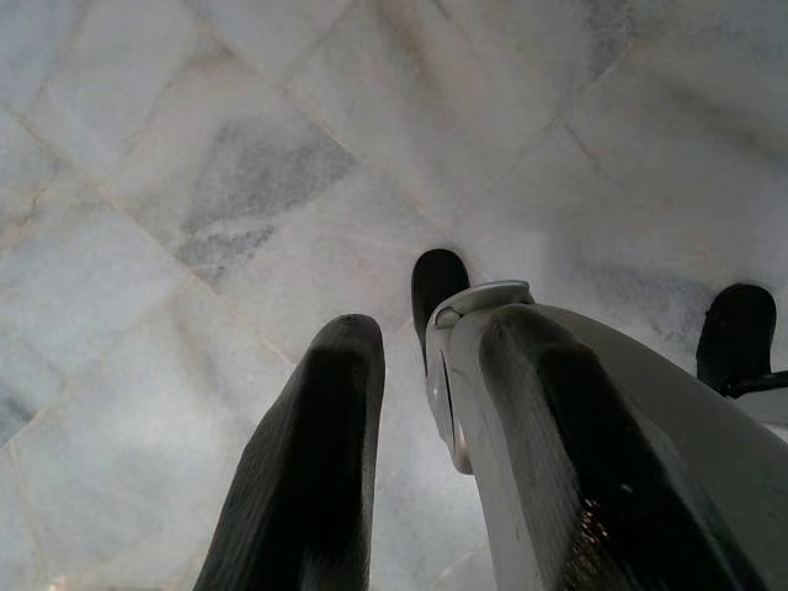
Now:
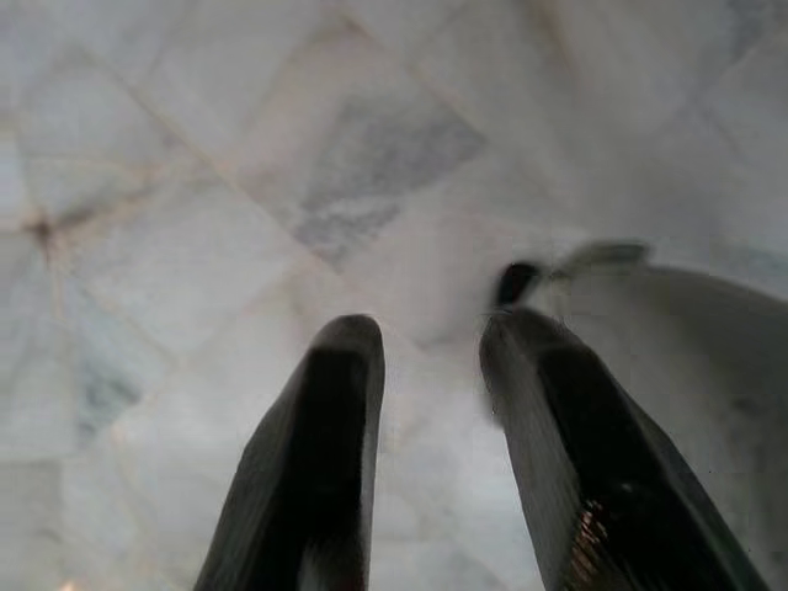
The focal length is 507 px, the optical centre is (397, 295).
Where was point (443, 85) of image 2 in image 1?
[314, 107]
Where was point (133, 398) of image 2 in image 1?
[27, 415]
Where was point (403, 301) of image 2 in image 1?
[280, 319]
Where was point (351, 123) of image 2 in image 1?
[227, 146]
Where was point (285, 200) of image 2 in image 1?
[165, 221]
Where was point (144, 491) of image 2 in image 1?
[40, 507]
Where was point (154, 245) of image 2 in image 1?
[43, 267]
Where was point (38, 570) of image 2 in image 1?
out of view
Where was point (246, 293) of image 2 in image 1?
[132, 313]
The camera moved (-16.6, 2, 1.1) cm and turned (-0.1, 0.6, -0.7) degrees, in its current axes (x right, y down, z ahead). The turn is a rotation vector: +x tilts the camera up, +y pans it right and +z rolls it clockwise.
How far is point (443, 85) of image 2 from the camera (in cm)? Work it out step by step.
Match in image 1: (314, 107)
Lens distortion: small
Corrected for the turn = (314, 107) rotated by (0.1, -0.6, 0.7) degrees = (311, 105)
Parallax in x = 311 − 443 = -132 px
Pixels from centre = 311 − 397 = -86 px
Depth = (focal length × move right − pixels from centre × move ahead) ÷ parallax = (507 × (-16.6) − (-86) × 1.1) ÷ (-132) = (-8416.2 − (-94.6)) ÷ (-132) = -8321.6 ÷ (-132) = 63.0 cm
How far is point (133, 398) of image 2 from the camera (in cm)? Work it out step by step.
Match in image 1: (27, 415)
Lens distortion: small
Corrected for the turn = (27, 415) rotated by (0.1, -0.6, 0.7) degrees = (18, 410)
Parallax in x = 18 − 133 = -115 px
Pixels from centre = 18 − 397 = -379 px
Depth = (focal length × move right − pixels from centre × move ahead) ÷ parallax = (507 × (-16.6) − (-379) × 1.1) ÷ (-115) = (-8416.2 − (-416.9)) ÷ (-115) = -7999.3 ÷ (-115) = 69.6 cm
